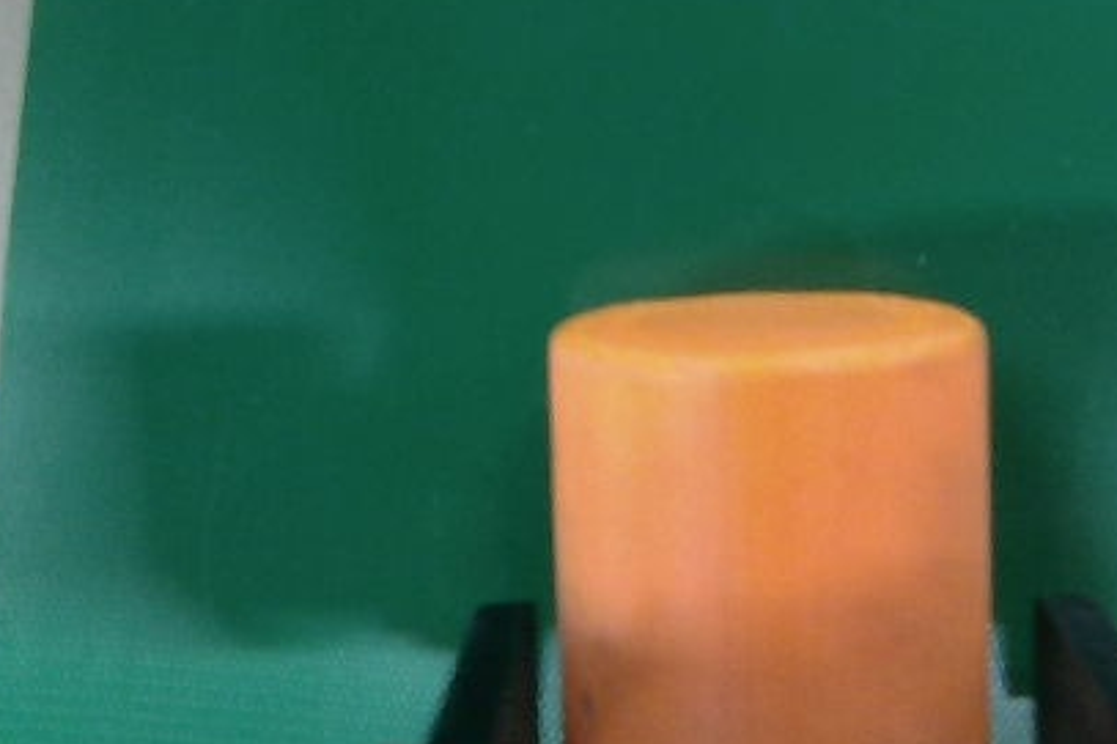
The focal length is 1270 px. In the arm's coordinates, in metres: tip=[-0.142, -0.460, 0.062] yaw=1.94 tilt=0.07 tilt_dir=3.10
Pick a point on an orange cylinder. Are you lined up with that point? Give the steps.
Orange cylinder: pixel (769, 457)
Spot straight below the gripper: (781, 664)
Offset right in the image ≈ -0.004 m
Offset up in the image ≈ 0.036 m
Image right, in the arm's axes = (cos(yaw), sin(yaw)) = (cos(1.94), sin(1.94)) = (-0.361, 0.933)
Image up, in the arm's axes = (-sin(yaw), cos(yaw)) = (-0.933, -0.361)
Move = offset right × image right + offset up × image up = -0.004 × (-0.361, 0.933) + 0.036 × (-0.933, -0.361) = (-0.032, -0.017) m
New position = tip + move = (-0.142, -0.460) + (-0.032, -0.017) = (-0.174, -0.477) m
Distance to move = √((-0.032)² + (-0.017)²) = 0.036 m
Lined up (within 0.02 m)? 0.036 ≥ 0.02, so no
